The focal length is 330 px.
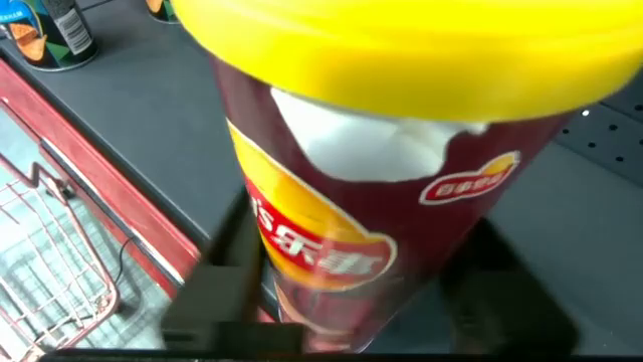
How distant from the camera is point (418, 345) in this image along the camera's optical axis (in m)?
0.208

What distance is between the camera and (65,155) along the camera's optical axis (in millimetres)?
296

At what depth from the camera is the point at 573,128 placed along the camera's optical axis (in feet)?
1.020

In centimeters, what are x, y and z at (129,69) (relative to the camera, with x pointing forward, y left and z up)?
(32.8, 19.5, 11.3)

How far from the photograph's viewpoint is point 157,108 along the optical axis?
11.92 inches

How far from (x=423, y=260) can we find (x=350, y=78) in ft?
0.170

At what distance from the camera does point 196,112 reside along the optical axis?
305 mm

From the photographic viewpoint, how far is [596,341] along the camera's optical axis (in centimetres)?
22.1

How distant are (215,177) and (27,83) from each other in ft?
0.703

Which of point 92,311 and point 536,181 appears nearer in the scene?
point 536,181

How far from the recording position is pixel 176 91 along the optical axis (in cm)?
31.8

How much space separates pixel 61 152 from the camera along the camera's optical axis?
30.0 centimetres

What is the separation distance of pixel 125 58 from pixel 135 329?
37.49 inches

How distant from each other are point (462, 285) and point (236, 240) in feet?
0.198

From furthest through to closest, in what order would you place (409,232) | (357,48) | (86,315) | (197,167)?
(86,315)
(197,167)
(409,232)
(357,48)

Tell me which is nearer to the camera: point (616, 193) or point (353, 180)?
point (353, 180)

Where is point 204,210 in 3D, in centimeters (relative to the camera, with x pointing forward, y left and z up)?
(24.7, 8.9, -2.1)
